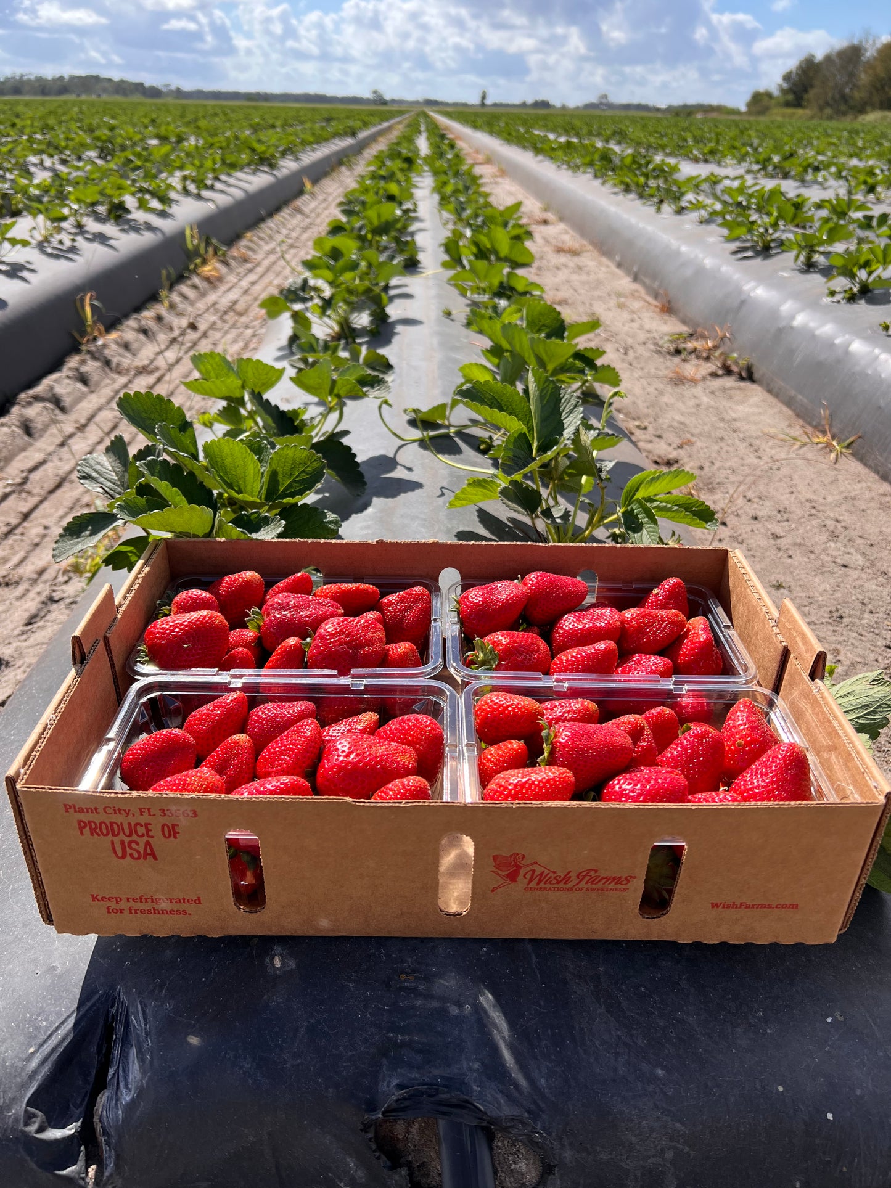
Out of the green leaf near (178, 520) and the strawberry near (361, 766), closest to the camera is the strawberry.
Width-wise, the hand hole in box near (455, 873) comes in at 1.6 cm.
The hand hole in box near (455, 873) has a depth from the camera of 54.7 cm.
Measured end to end, the hand hole in box near (455, 873) is approximately 4.2 cm.
Side to side, the width of the strawberry near (361, 766) is about 3.3 cm.
The camera is separated from the cardboard flap near (801, 640) by 59.1 cm.
distance from the hand hole in box near (455, 873) to the strawberry near (361, 766) is roughly 7.3 cm
The estimate for the length of the strawberry near (361, 766) is 5.1 cm.
